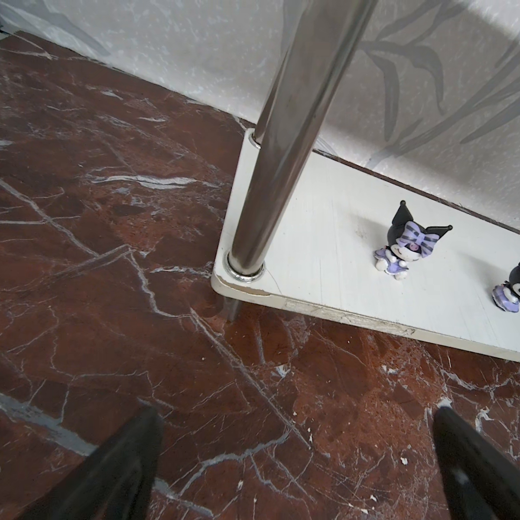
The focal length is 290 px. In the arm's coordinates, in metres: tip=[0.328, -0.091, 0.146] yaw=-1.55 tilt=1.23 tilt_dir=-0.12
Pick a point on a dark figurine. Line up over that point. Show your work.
Dark figurine: pixel (412, 241)
Spot straight below the gripper: (215, 485)
Error right in the picture ≈ 0.111 m
Error up in the picture ≈ 0.143 m
Picture right, in the arm's axes = (cos(yaw), sin(yaw)) = (cos(-1.55), sin(-1.55)) = (0.021, -1.000)
Picture up, in the arm's axes = (-sin(yaw), cos(yaw)) = (1.000, 0.021)
Move = error right · picture right + error up · picture up = 0.111 · (0.021, -1.000) + 0.143 · (1.000, 0.021) = (0.145, -0.108) m
New position = tip + move = (0.328, -0.091) + (0.145, -0.108) = (0.473, -0.199) m
Length of the move = √(0.145² + (-0.108)²) = 0.181 m
Lined up already (within 0.02 m)? 0.181 ≥ 0.02, so no
